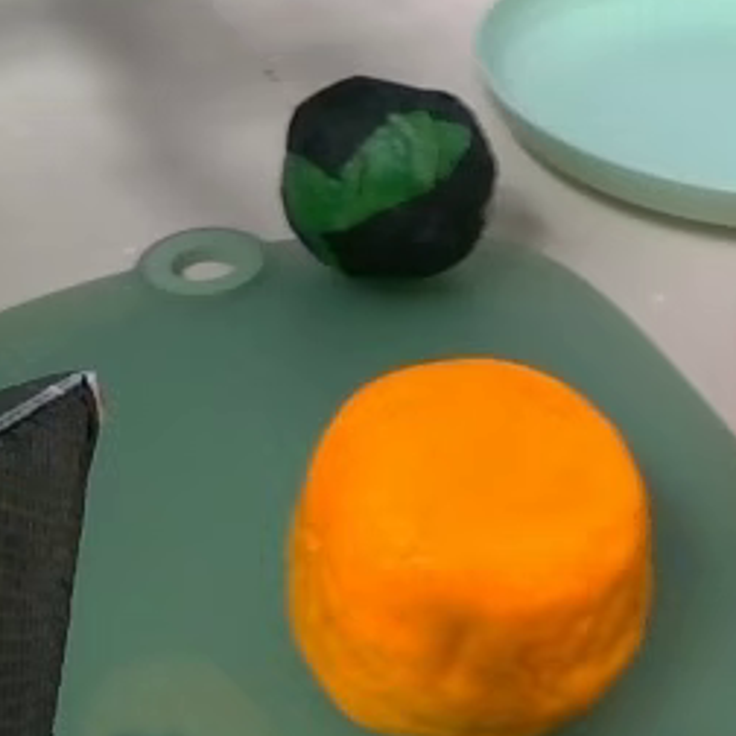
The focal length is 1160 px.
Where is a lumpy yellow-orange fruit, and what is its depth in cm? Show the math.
Location: (474, 533)
Edges: (290, 554), (649, 554)
Apparent span = 649 - 290 = 359 px
True span ≈ 6.7 cm
Distance = focal length × true span / apparent span = 1160 × 6.7 / 359 = 21.6 cm
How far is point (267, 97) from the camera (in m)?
0.436
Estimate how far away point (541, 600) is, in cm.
20.3
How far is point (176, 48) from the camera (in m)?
0.472
